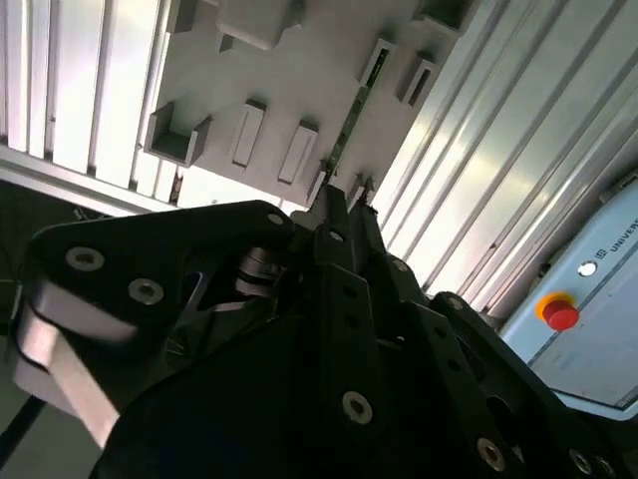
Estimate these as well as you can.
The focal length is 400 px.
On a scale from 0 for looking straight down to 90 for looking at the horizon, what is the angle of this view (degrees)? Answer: 32 degrees
